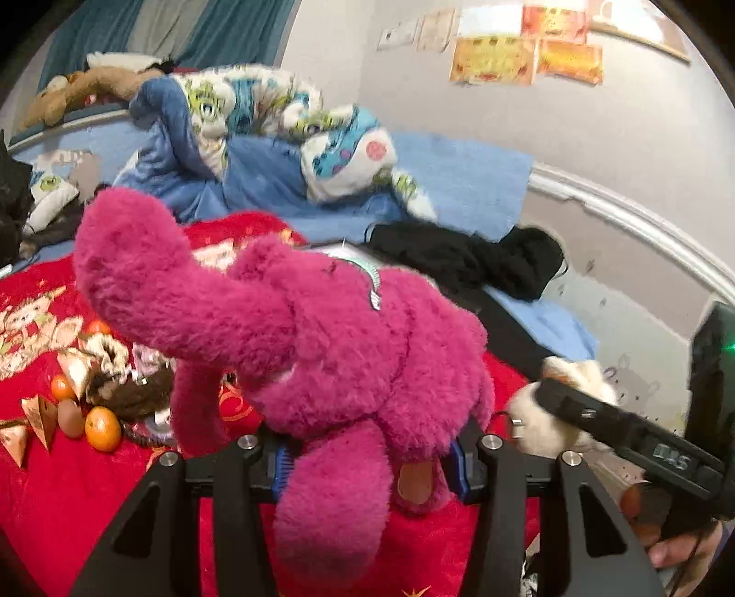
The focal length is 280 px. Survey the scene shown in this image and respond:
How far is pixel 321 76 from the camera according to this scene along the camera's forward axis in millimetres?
1064

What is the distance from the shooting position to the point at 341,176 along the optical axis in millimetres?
886

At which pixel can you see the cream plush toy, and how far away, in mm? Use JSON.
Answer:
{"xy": [545, 427], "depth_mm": 125}

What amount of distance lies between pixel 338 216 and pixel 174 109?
69.3cm

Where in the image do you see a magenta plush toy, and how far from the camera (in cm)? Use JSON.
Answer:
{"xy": [322, 340], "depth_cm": 7.0}

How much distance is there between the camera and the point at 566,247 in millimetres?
694

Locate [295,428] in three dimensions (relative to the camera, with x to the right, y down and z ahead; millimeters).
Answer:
(-19, 30, 69)

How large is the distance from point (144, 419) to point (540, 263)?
2.603ft

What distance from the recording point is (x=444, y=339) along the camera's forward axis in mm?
80

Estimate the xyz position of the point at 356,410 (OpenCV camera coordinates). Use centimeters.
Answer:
(-0.3, 2.5, 6.9)

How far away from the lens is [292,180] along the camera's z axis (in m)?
0.893

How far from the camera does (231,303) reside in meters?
0.064

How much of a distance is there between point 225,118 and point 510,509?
109.1cm

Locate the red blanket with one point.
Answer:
(55, 496)

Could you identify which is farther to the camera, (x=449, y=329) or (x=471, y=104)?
(x=471, y=104)

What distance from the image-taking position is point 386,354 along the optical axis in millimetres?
74

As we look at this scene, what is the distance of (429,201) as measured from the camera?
102.1 centimetres

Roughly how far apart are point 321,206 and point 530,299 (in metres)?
0.756

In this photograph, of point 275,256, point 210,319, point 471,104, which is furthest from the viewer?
point 471,104

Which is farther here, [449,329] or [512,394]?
[512,394]
